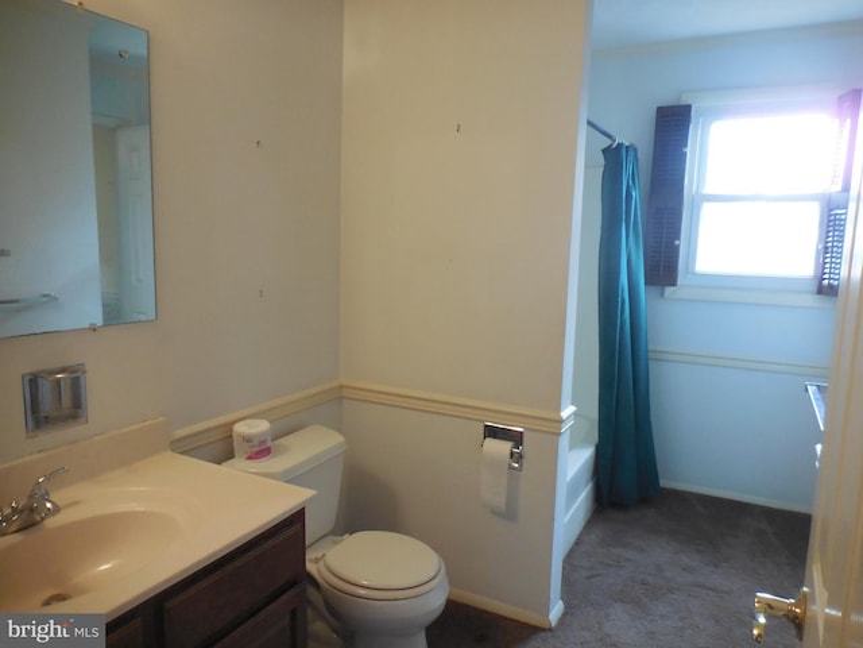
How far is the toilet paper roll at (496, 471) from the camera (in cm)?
211.9
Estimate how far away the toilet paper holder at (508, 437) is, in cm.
212.3
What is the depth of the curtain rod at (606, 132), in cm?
286.9
